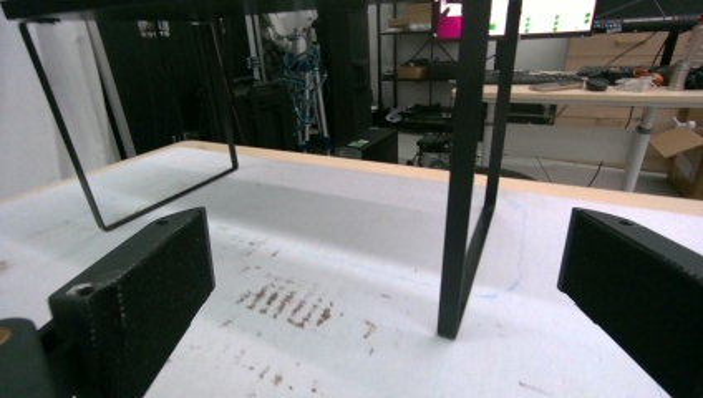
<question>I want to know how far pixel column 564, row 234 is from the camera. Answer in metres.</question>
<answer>~0.333 m</answer>
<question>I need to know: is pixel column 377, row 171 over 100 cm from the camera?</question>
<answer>No</answer>
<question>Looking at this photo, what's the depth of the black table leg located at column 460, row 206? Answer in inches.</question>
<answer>~7.3 in</answer>
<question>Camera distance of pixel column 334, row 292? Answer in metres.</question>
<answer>~0.274 m</answer>
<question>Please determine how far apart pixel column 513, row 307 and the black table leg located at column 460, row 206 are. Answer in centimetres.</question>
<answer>~11.3 cm</answer>
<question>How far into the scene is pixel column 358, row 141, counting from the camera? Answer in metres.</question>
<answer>~1.802 m</answer>
